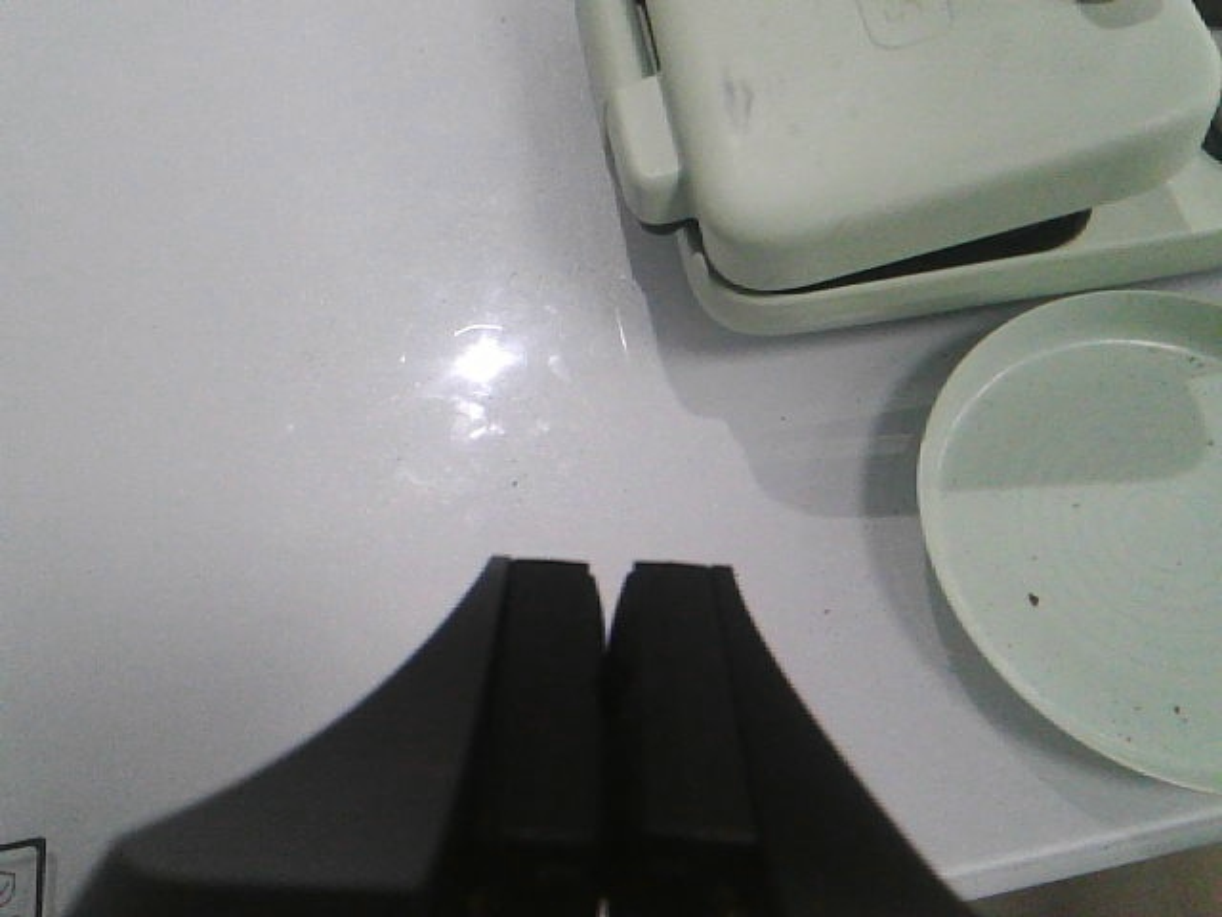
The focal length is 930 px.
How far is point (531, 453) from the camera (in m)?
0.38
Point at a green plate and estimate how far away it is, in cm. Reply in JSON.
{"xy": [1072, 472], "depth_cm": 35.7}
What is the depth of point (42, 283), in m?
0.42
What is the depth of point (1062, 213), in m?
0.31
